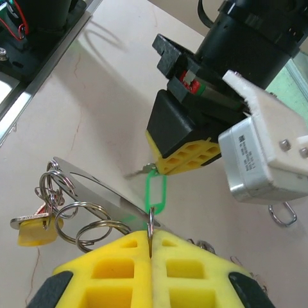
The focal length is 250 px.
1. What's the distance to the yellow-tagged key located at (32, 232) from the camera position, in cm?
13.7 centimetres.
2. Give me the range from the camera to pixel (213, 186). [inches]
12.4 inches.
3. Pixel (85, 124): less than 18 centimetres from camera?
No.
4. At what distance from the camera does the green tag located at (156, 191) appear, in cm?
26.7 centimetres.
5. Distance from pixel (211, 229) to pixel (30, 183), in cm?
18.9 centimetres.
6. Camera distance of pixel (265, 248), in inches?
11.9 inches.
